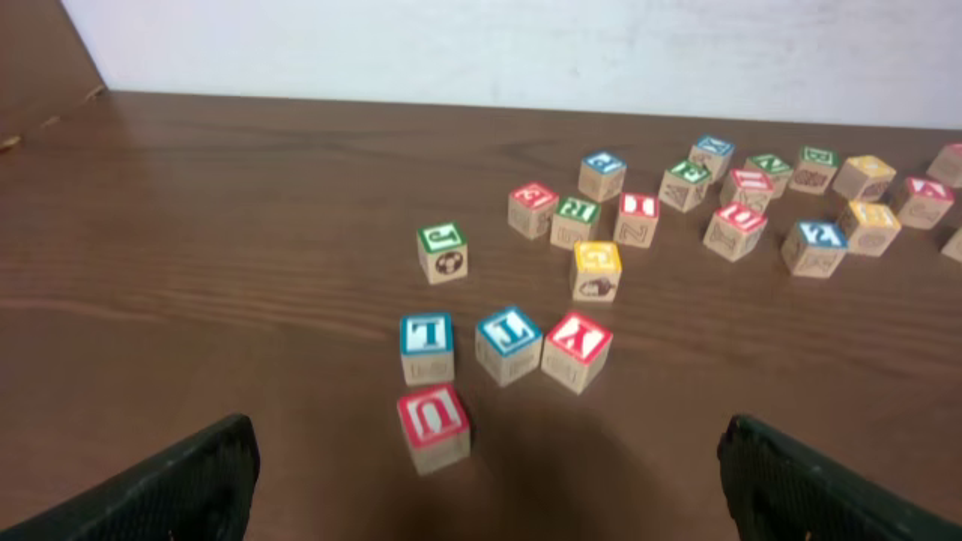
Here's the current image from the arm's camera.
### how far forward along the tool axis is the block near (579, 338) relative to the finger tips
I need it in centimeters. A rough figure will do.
~17 cm.

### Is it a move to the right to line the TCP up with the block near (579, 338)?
Yep.

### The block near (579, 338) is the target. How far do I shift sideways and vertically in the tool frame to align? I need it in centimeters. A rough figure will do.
Right: 6 cm; down: 9 cm.

